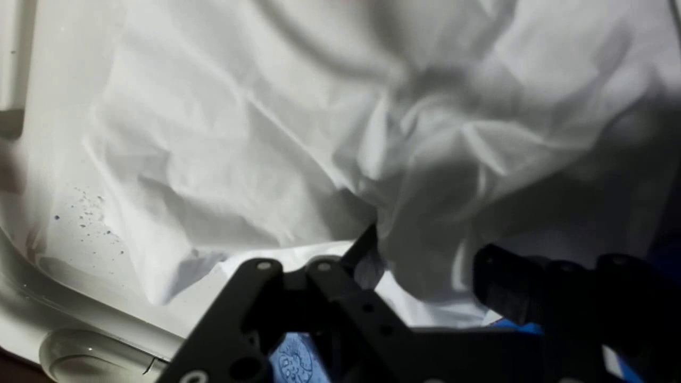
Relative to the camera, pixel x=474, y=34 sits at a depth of 118 millimeters.
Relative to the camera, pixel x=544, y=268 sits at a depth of 123 millimeters.
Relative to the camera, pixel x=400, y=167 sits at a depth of 143 millimeters.
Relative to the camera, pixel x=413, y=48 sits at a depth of 124 millimeters.
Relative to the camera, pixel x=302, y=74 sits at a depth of 132 millimeters.
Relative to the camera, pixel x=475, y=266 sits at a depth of 158 millimeters.
